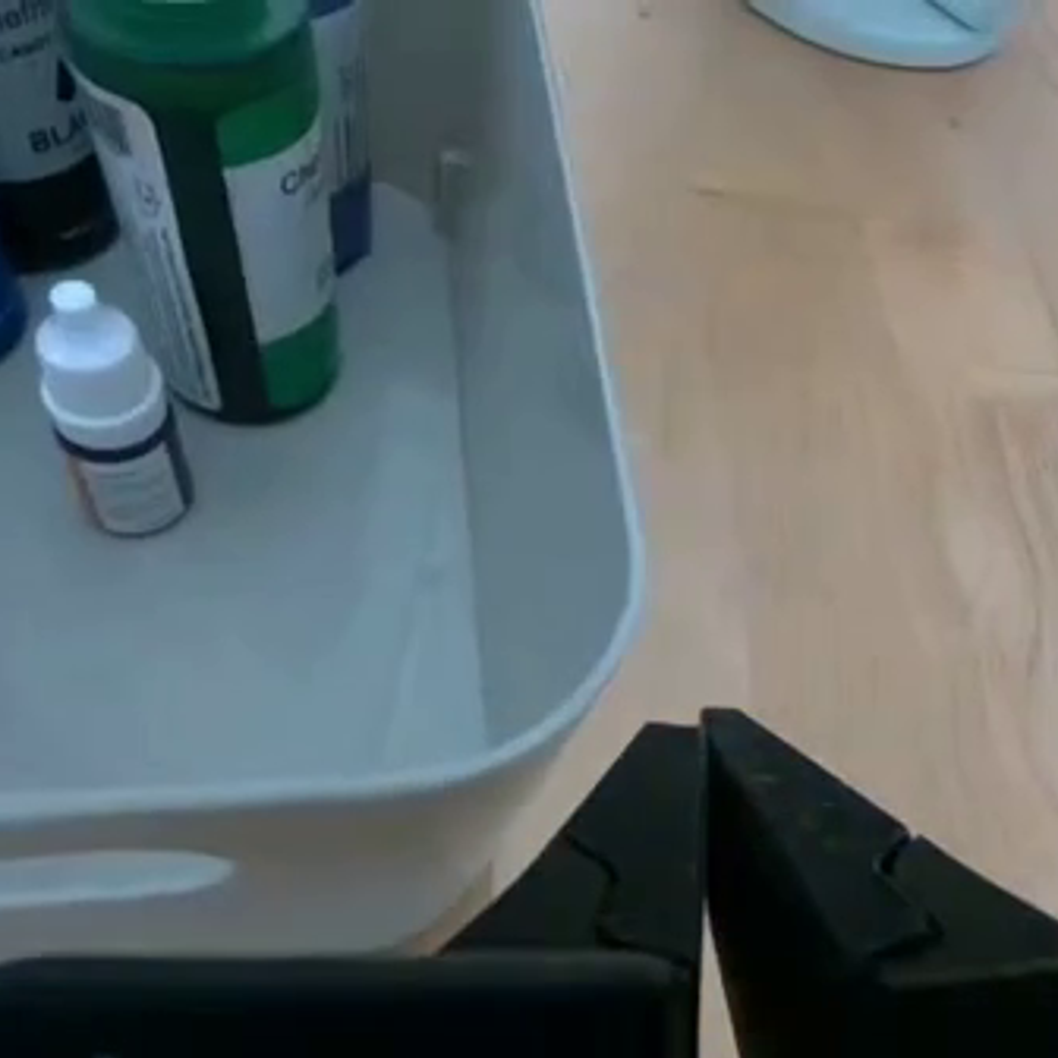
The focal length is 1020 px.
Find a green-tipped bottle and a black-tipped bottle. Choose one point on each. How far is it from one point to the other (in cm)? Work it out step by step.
Green-tipped bottle: pixel (193, 64), depth ≈ 13.4 cm
Black-tipped bottle: pixel (73, 221), depth ≈ 19.6 cm
Difference in the image plane ≈ 4.8 cm
Depth difference = 19.6 − 13.4 = 6.2 cm
Straight-line distance = √(difference in the image plane² + depth difference²) = √(4.8² + 6.2²) = 7.8 cm
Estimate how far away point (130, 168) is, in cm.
14.8
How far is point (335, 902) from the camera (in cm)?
11.4
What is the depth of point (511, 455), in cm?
16.0
